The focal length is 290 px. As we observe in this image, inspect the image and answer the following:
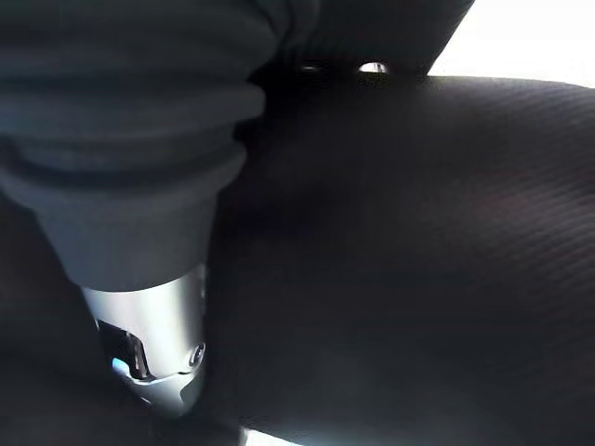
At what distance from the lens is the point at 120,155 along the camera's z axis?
0.218 ft

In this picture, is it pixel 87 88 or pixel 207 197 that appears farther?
pixel 207 197

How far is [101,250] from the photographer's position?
3.10 inches

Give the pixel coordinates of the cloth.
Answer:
[418,259]

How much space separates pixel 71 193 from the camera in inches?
2.68

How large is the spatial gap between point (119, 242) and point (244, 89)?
5.1cm

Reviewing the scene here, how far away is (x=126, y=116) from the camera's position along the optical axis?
6.1 cm

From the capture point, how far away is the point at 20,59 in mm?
52

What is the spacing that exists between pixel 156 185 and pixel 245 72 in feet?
0.117

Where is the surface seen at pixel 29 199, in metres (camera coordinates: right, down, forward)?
(-0.061, -0.009, 0.070)

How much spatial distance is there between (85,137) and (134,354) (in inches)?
2.76

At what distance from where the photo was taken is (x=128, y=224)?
0.241 ft

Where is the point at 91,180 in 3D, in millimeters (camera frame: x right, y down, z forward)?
(-45, -13, 68)

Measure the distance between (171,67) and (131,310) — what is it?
68 millimetres

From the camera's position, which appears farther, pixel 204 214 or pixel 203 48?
pixel 204 214

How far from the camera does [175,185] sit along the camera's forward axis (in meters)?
0.073

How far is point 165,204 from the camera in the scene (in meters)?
0.073
